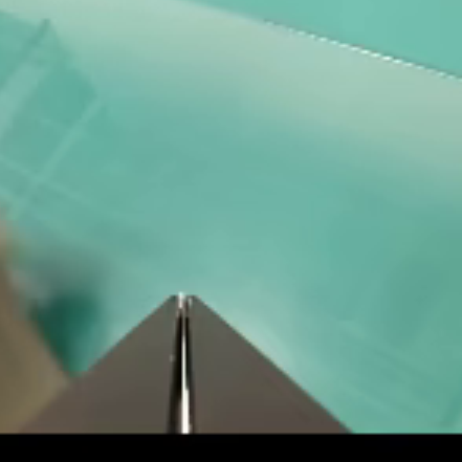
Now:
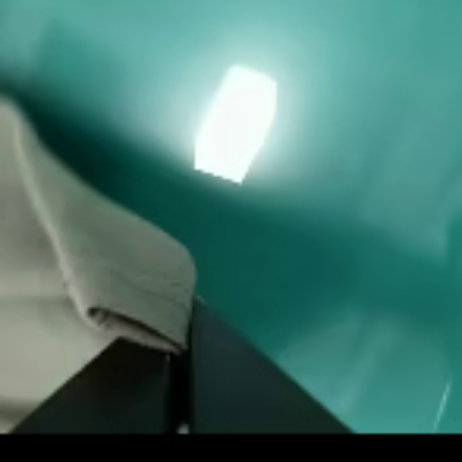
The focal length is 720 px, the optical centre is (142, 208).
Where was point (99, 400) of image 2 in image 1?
on the gripper
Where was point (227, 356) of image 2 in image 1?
on the gripper
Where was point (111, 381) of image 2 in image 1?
on the gripper
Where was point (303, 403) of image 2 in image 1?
on the gripper
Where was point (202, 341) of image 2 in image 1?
on the gripper
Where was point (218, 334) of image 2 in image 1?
on the gripper
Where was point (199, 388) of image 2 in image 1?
on the gripper
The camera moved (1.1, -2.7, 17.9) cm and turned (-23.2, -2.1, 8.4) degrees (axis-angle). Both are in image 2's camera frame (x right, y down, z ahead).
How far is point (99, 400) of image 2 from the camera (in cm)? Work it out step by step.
Same point in image 1: it moves with the camera, so can't triangulate
Estimated depth ≈ 11.3 cm
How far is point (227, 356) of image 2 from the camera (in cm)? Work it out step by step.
Same point in image 1: it moves with the camera, so can't triangulate
Estimated depth ≈ 13.1 cm
